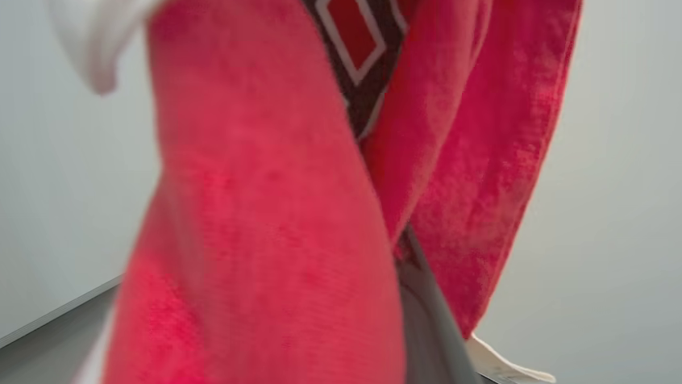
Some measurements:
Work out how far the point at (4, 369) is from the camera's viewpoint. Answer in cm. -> 62.0
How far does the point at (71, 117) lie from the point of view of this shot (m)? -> 0.530
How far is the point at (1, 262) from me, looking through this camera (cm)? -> 52.7
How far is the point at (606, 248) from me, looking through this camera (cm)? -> 54.4
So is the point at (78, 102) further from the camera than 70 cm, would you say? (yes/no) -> No.
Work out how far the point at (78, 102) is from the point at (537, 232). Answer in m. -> 0.673
